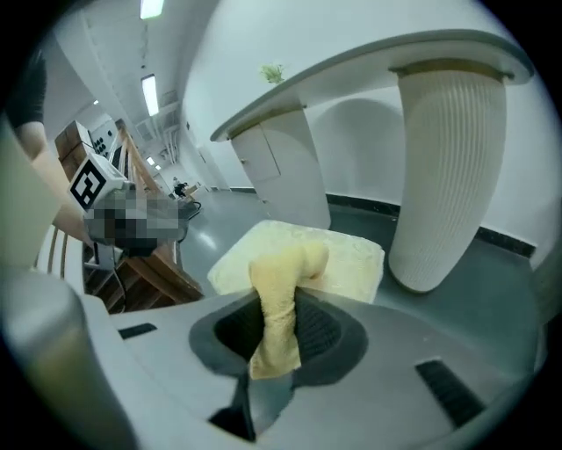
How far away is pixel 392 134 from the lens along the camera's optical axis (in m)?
0.474

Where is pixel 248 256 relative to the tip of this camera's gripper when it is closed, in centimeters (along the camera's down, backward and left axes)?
(2.4, -19.9, 7.3)

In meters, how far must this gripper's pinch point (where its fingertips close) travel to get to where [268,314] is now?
0.025

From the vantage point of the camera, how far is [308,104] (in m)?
0.521

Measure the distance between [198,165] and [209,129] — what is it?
229.1 centimetres

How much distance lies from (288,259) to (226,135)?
656 millimetres

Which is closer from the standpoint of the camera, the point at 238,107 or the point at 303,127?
the point at 303,127

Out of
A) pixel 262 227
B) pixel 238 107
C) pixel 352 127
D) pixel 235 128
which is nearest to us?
pixel 262 227

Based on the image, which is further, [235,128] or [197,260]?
[197,260]

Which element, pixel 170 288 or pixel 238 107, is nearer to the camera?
pixel 170 288

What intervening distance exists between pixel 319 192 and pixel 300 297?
2.181ft

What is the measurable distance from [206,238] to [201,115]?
198.8 cm

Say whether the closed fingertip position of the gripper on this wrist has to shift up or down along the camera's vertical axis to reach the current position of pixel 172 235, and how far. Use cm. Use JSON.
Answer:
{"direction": "up", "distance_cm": 3.5}

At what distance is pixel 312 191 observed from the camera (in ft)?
2.121

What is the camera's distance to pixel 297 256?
0.354 feet

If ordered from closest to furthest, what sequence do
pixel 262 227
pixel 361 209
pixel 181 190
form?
1. pixel 262 227
2. pixel 361 209
3. pixel 181 190

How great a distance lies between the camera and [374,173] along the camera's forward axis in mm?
679

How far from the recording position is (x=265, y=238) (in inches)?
13.04

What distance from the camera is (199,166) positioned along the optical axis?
342.6cm

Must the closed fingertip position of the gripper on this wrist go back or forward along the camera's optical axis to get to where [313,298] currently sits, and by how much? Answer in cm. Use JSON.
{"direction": "back", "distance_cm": 2.7}

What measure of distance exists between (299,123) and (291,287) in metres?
0.617

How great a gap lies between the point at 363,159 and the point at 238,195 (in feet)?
6.806

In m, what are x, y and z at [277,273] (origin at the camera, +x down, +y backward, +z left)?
(0.036, -0.091, 0.003)

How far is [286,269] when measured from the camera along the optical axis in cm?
9.6

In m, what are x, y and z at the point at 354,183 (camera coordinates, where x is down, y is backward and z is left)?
(-0.282, -0.822, -0.502)

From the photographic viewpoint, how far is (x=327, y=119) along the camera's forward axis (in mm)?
657

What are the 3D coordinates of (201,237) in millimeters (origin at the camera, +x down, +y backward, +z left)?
(176, -1550, 1031)
